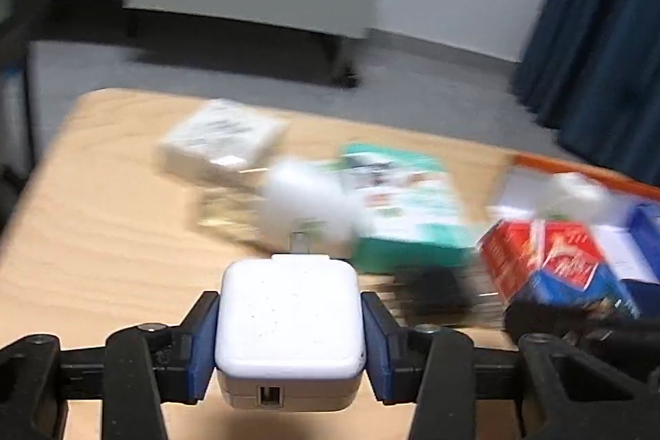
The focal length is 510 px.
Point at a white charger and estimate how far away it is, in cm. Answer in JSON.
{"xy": [291, 324], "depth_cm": 13.1}
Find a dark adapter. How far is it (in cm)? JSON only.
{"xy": [434, 293], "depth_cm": 26.8}
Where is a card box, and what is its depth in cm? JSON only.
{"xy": [557, 269], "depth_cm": 17.8}
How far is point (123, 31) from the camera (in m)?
1.416
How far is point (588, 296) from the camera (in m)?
0.174
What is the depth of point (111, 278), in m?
0.256
